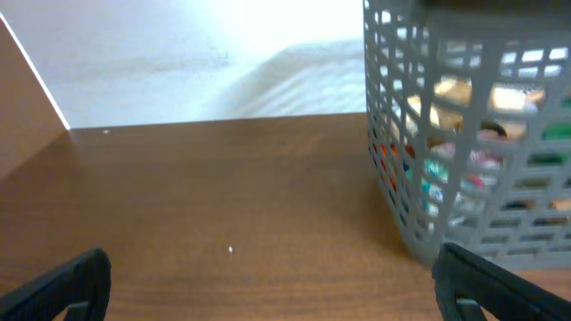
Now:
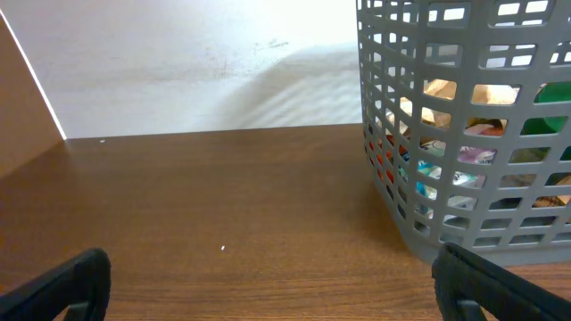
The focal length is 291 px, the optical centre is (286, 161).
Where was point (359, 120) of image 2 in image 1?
[364, 110]
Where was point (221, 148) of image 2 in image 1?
[225, 140]
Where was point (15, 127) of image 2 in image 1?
[18, 120]
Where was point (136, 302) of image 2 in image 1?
[149, 304]
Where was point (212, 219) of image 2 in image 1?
[218, 219]
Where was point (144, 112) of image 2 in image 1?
[146, 102]
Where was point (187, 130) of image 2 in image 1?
[190, 120]
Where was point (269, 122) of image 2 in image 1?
[272, 111]
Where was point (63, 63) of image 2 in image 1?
[61, 53]
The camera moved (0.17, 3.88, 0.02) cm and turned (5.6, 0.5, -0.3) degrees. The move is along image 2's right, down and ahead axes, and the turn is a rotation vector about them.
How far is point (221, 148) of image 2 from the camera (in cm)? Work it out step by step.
Same point in image 1: (225, 140)
Lens distortion: small
Corrected for the turn = (225, 140) rotated by (-5.6, -0.5, 0.3) degrees = (223, 168)
Disparity in y = 168 - 148 = 20 px
Pixels from centre = 168 - 161 = 7 px
Depth = (focal length * move down - pixels from centre * move ahead) / disparity = (291 * 3.88 - 7 * 0.02) / 20 = (1129.08 - 0.14) / 20 = 1128.94 / 20 = 56.4 cm
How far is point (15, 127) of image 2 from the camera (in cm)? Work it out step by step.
Same point in image 1: (18, 120)
Lens distortion: small
Corrected for the turn = (18, 120) rotated by (-5.6, -0.5, 0.3) degrees = (16, 147)
Disparity in y = 147 - 127 = 20 px
Pixels from centre = 147 - 161 = -14 px
Depth = (focal length * move down - pixels from centre * move ahead) / disparity = (291 * 3.88 - (-14) * 0.02) / 20 = (1129.08 - (-0.28)) / 20 = 1129.36 / 20 = 56.5 cm
